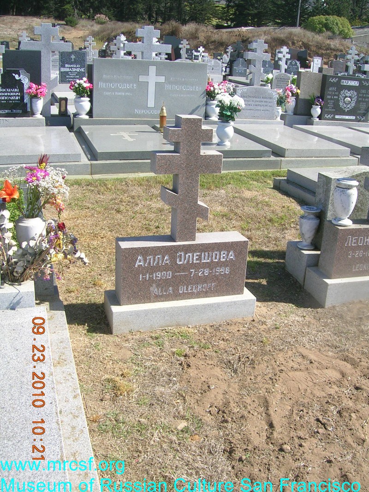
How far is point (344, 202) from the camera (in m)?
2.998
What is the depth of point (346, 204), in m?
2.998
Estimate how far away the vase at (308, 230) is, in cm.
344.2
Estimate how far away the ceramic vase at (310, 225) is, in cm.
344.2
